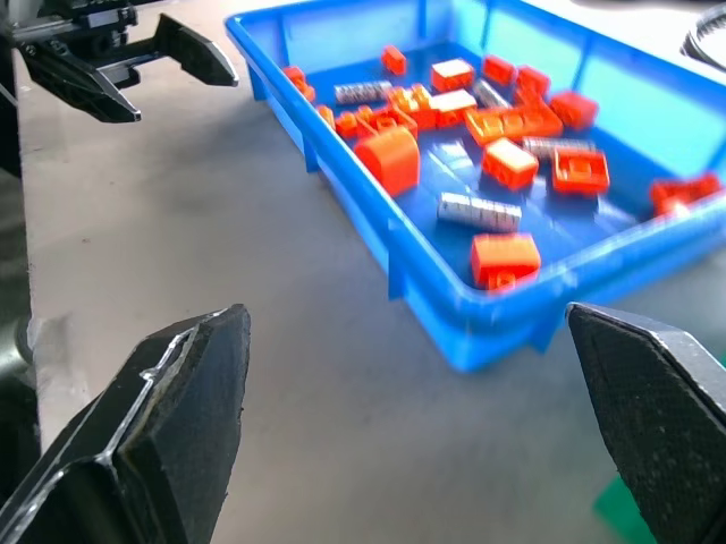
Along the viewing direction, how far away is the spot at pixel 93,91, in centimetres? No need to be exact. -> approximately 28 centimetres
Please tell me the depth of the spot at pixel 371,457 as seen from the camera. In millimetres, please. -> approximately 179 millimetres
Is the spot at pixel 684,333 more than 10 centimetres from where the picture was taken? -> no
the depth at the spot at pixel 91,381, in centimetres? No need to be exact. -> approximately 21 centimetres
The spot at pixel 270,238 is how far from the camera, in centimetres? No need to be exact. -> approximately 27 centimetres
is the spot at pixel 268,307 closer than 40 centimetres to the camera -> yes
